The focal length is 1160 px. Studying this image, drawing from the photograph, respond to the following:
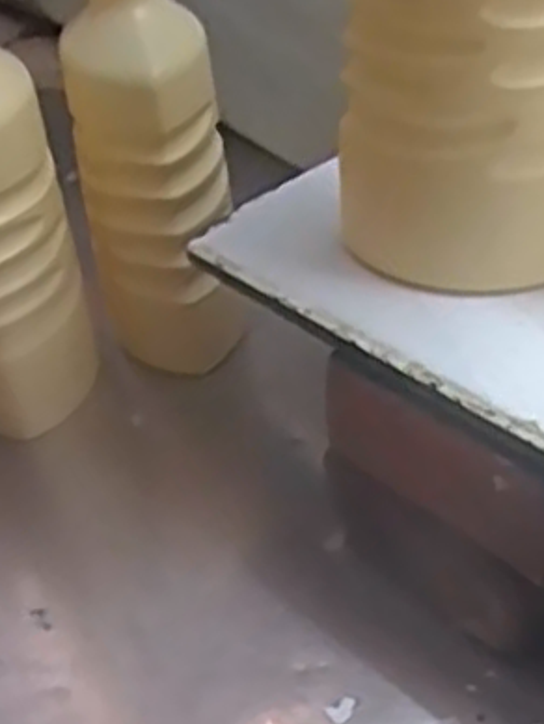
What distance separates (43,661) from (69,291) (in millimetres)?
189

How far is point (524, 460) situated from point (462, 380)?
4.0 cm

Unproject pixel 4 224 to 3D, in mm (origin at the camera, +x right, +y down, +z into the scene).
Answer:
(-119, -61, 520)

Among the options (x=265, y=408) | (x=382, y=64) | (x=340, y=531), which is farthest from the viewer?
(x=265, y=408)

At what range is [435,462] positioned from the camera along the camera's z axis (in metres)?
0.435

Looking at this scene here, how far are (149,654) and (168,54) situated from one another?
0.884ft

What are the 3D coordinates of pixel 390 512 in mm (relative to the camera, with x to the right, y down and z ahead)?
(49, 63, 478)

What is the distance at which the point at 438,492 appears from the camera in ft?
1.447

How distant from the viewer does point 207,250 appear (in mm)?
501

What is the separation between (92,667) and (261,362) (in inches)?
8.00

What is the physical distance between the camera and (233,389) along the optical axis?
617 mm

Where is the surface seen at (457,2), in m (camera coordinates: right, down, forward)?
(0.061, -0.119, 0.394)

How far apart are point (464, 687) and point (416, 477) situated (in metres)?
0.089

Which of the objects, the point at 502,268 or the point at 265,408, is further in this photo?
the point at 265,408

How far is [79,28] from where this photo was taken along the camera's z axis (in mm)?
546

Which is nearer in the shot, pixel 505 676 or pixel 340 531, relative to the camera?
pixel 505 676

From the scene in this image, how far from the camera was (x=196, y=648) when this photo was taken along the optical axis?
1.593ft

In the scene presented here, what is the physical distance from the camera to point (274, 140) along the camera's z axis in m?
0.726

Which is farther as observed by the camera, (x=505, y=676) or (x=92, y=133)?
(x=92, y=133)

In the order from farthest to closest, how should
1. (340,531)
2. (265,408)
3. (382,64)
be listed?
1. (265,408)
2. (340,531)
3. (382,64)

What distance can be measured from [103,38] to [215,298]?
0.458 ft

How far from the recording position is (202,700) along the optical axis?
1.515 ft

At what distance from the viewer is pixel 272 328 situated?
2.038 ft
